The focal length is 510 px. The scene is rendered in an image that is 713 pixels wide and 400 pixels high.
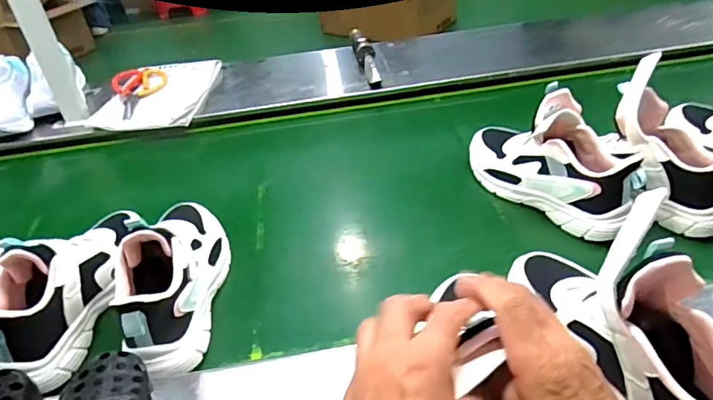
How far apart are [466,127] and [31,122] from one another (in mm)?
778

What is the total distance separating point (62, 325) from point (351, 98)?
2.012 feet

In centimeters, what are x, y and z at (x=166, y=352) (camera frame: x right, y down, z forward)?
(-18.8, 15.1, 50.5)

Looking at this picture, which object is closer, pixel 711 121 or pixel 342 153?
pixel 711 121

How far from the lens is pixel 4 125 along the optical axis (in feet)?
2.871

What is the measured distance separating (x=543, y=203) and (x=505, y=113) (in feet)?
0.791

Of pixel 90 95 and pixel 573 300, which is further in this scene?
pixel 90 95

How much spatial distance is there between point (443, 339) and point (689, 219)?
0.475 metres

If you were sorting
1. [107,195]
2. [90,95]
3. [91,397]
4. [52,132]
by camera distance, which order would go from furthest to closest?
[90,95], [52,132], [107,195], [91,397]

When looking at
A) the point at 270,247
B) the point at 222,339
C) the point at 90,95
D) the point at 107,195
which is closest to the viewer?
the point at 222,339

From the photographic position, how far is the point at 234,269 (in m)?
0.647

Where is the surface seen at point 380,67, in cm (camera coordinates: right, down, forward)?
(4.9, -26.7, 102.5)

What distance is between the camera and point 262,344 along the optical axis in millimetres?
545

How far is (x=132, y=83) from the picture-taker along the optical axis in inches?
40.63

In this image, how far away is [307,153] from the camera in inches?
35.40

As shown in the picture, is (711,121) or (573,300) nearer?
(573,300)

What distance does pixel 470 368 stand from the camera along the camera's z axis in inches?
12.65

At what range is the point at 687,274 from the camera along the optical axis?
0.379m

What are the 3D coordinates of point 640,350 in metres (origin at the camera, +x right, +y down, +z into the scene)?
(0.202, 0.108, 0.363)

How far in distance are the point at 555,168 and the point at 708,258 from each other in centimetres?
22.8

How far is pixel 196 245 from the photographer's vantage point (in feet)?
1.955

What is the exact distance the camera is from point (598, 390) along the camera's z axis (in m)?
0.303

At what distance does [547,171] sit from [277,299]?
373mm
